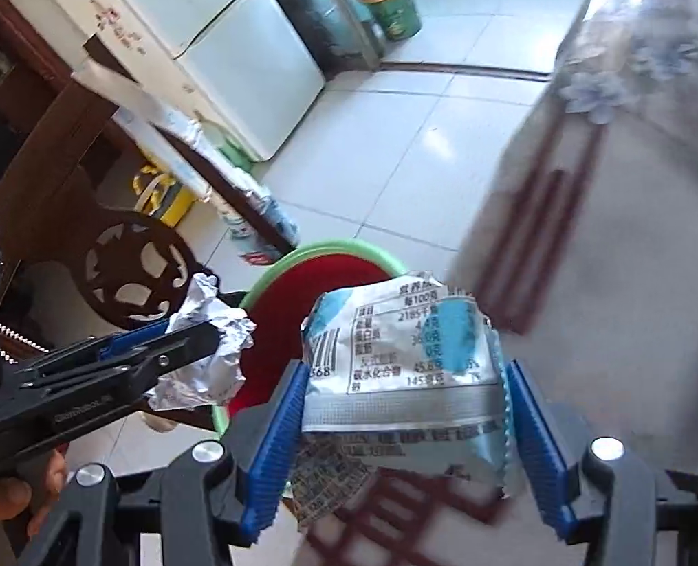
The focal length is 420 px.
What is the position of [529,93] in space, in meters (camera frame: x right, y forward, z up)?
(0.602, 1.248, 0.650)

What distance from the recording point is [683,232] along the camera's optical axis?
204 mm

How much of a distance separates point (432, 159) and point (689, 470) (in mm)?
1262

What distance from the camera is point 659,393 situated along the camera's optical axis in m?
0.180

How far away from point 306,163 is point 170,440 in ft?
3.720

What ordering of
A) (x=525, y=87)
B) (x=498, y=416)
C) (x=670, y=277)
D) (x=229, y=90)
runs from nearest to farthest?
(x=498, y=416) < (x=670, y=277) < (x=525, y=87) < (x=229, y=90)

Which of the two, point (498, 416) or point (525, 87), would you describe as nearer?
point (498, 416)

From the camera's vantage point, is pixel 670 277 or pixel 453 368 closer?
pixel 453 368

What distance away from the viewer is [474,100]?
134.3 cm

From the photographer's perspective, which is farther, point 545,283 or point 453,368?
point 545,283

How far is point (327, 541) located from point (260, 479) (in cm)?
19.2

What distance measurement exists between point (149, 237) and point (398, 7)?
5.278ft

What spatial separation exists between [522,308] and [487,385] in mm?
153

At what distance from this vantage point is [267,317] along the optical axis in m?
0.477

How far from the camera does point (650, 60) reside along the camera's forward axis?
0.264 metres

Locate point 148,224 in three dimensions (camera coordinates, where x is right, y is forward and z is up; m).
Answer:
(-0.282, 0.541, 0.076)

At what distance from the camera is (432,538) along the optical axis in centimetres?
20.5

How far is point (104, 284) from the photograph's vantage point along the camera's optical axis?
1.707 feet

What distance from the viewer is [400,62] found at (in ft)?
5.358

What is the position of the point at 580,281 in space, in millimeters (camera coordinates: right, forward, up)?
(138, 228, 0)

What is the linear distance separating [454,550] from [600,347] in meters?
0.142

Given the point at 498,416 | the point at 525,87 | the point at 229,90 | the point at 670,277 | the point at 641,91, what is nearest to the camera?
the point at 498,416

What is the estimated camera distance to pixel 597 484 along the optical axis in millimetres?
64
